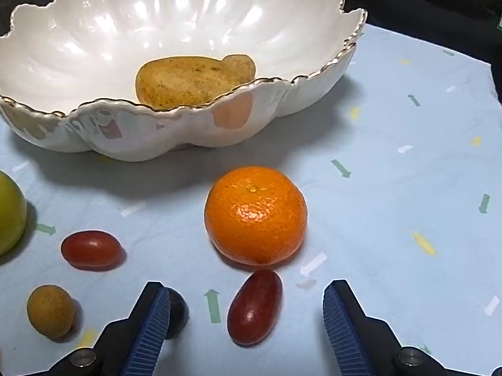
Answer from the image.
Measure the width of the red grape tomato from the image. -> 19 millimeters
Straight-line distance, the red grape tomato near (x=255, y=307) to the bowl near (x=103, y=136)? -> 96 millimeters
